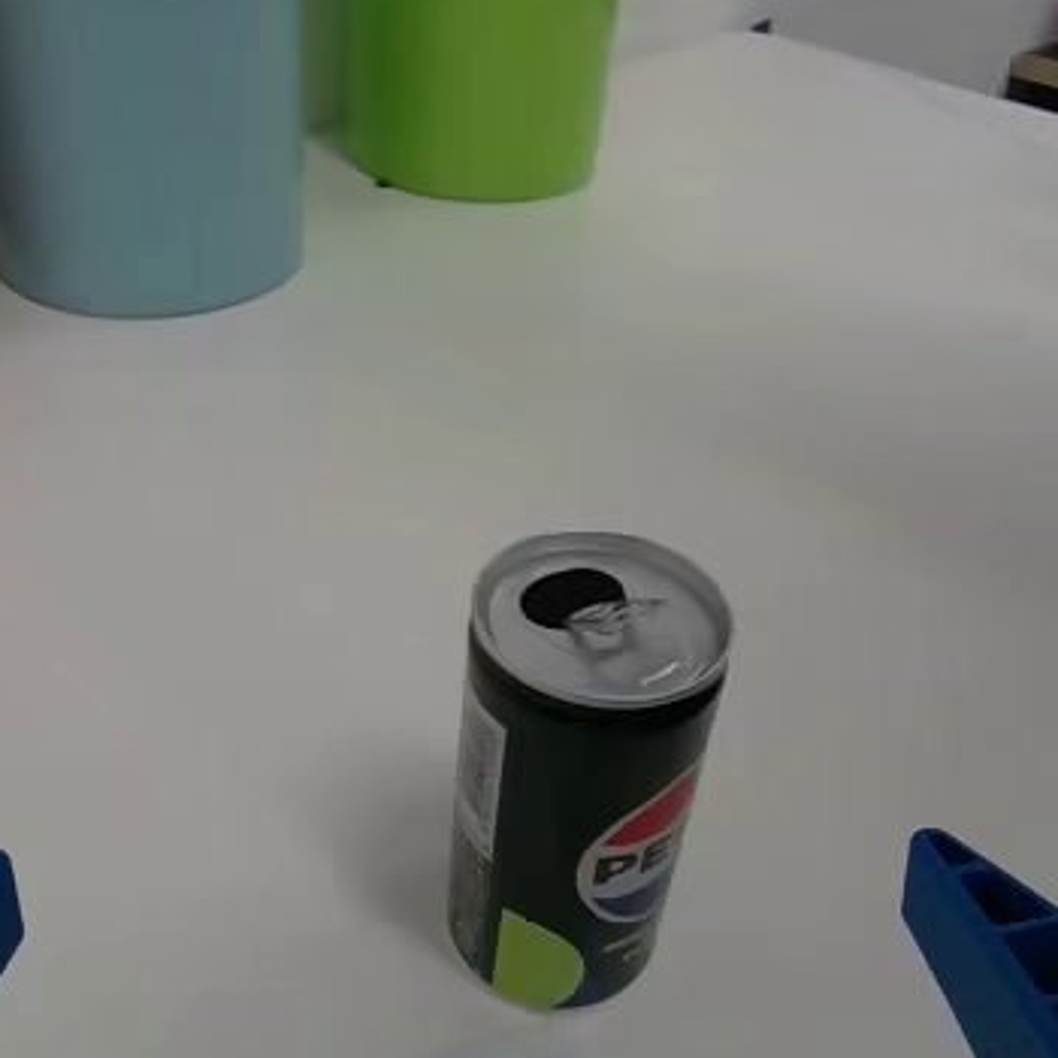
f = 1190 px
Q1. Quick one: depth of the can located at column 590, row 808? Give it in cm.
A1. 23.4

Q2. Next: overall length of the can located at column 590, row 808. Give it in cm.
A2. 11.0

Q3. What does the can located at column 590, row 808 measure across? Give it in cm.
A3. 5.0

